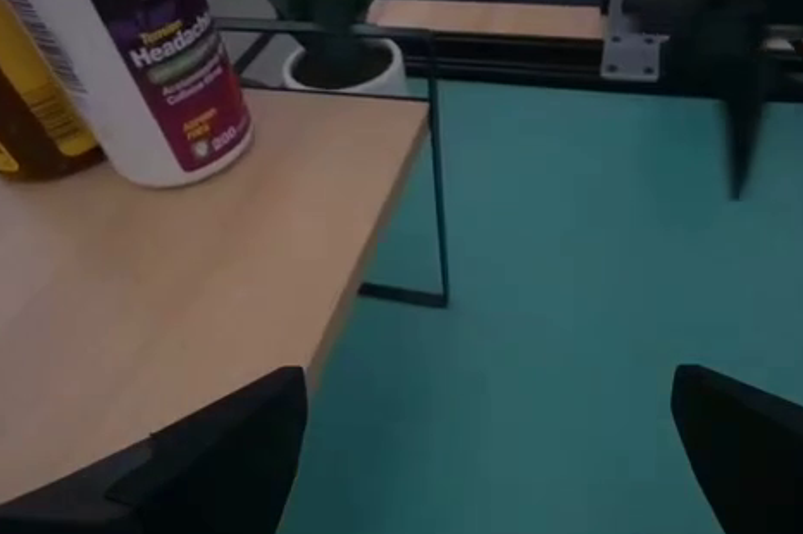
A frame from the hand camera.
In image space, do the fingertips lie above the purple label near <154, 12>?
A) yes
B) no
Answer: B
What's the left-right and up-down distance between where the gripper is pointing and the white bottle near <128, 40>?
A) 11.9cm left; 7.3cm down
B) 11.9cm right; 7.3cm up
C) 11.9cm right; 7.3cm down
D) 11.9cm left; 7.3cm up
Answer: D
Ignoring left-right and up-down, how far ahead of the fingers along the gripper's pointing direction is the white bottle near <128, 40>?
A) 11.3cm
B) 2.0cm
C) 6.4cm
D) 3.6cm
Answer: A
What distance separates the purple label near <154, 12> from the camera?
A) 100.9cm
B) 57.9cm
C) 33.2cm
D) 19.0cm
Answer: D
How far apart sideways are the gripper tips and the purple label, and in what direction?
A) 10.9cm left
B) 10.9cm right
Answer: A
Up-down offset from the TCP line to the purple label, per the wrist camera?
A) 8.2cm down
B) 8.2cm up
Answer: B
